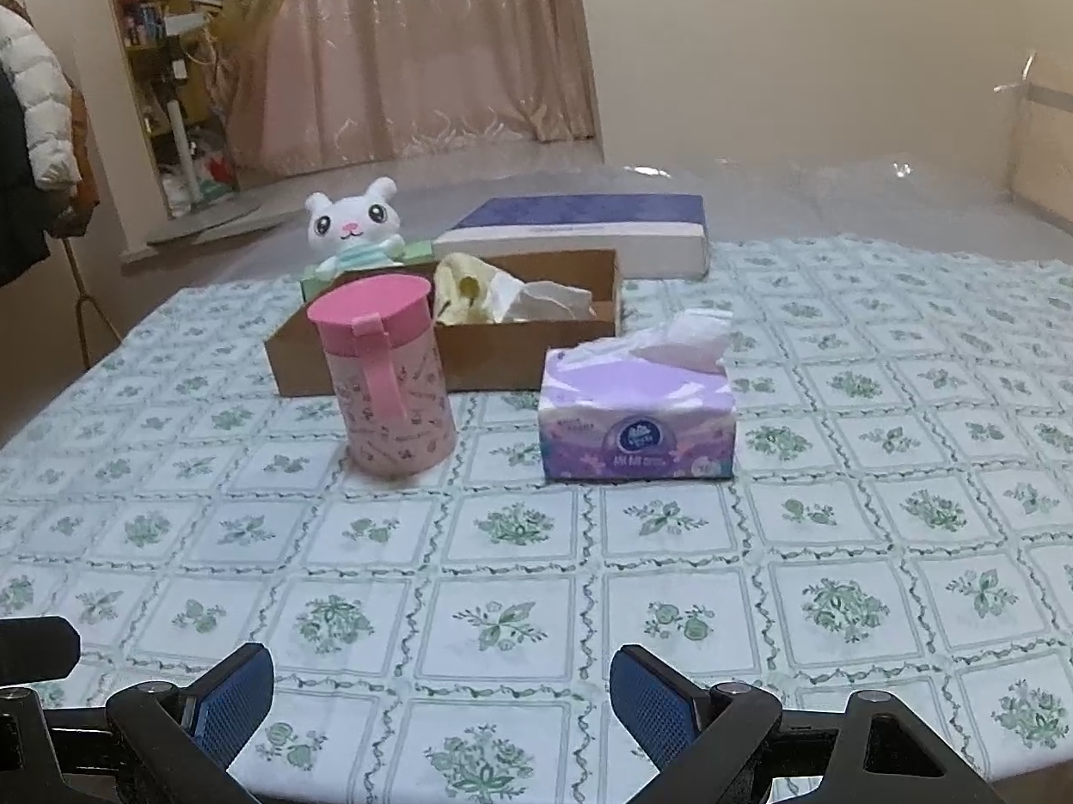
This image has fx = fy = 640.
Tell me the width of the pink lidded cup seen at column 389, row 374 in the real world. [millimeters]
84 millimeters
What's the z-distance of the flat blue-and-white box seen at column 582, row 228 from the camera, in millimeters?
764 millimeters
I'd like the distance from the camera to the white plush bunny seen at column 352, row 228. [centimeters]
78.2 centimeters
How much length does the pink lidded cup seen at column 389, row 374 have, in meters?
0.159 meters
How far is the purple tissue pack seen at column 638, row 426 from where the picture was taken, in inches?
16.3 inches
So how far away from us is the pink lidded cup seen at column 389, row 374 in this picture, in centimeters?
44.2 centimeters
